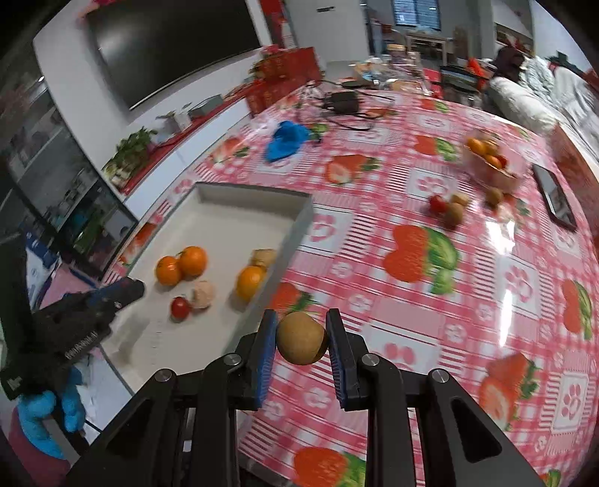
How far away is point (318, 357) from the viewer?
102 mm

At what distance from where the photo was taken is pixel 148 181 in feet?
4.179

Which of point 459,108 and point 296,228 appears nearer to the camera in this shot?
point 296,228

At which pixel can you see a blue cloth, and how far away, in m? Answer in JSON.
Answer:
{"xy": [287, 138], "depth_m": 0.398}

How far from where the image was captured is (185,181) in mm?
351

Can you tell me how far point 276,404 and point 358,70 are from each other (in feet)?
3.959

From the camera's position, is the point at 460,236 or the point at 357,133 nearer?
the point at 460,236

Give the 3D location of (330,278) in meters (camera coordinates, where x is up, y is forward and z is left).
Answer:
(-0.022, 0.229, -0.028)

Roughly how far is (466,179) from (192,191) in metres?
0.426

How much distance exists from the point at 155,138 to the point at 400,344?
2.038 meters

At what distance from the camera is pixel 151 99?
1220 millimetres

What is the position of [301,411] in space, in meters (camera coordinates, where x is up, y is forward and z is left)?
(-0.129, 0.161, 0.000)

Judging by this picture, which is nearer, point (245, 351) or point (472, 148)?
point (245, 351)

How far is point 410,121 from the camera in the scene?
0.389m

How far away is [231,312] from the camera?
0.226m

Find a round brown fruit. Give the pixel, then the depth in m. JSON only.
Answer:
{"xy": [301, 338], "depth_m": 0.099}

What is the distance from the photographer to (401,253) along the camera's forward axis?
227 mm

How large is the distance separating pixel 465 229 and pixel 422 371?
17.3 centimetres

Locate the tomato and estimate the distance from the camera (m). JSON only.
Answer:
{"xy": [179, 306], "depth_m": 0.218}

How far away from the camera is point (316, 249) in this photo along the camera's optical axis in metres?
0.253

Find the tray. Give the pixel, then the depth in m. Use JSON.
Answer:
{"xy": [224, 210], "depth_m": 0.324}

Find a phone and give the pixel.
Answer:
(556, 197)
